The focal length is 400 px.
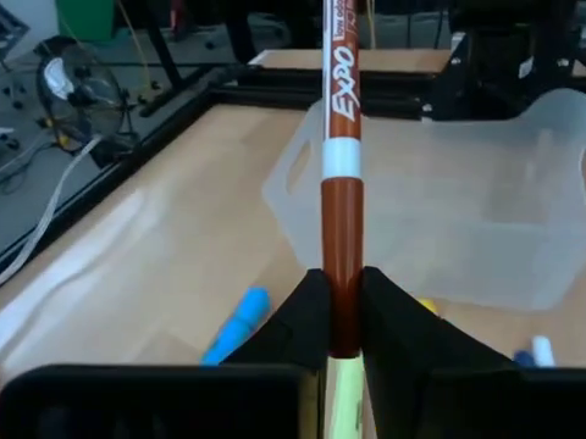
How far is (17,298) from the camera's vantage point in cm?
37.2

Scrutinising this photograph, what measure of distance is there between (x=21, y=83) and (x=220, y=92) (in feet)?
10.56

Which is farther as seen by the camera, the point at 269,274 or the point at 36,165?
the point at 36,165

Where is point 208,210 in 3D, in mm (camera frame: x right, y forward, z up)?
(-85, 400, 9)

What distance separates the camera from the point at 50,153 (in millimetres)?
2540

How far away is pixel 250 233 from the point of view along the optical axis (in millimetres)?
360

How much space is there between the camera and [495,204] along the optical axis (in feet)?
1.00

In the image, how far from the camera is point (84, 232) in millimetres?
428

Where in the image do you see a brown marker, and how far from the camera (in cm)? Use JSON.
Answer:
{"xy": [342, 183], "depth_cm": 10.4}

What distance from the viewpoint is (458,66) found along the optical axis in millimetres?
380

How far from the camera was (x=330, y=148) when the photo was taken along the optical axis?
0.353 ft

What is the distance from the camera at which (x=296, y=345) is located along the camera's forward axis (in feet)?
0.21

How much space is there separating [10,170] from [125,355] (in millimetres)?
2673

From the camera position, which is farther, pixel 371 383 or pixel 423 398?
pixel 371 383

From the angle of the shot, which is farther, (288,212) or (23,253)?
(23,253)

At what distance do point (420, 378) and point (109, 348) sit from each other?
305 millimetres

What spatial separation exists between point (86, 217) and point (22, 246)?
68 millimetres

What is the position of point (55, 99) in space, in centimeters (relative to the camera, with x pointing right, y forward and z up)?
(-133.6, 223.9, 67.7)
